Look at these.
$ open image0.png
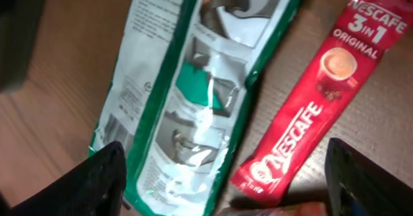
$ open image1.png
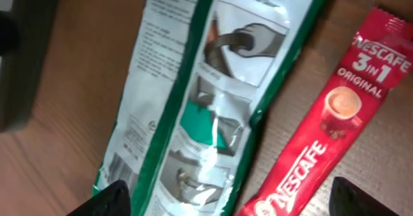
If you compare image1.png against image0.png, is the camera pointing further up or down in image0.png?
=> down
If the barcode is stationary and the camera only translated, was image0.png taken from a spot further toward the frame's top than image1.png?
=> no
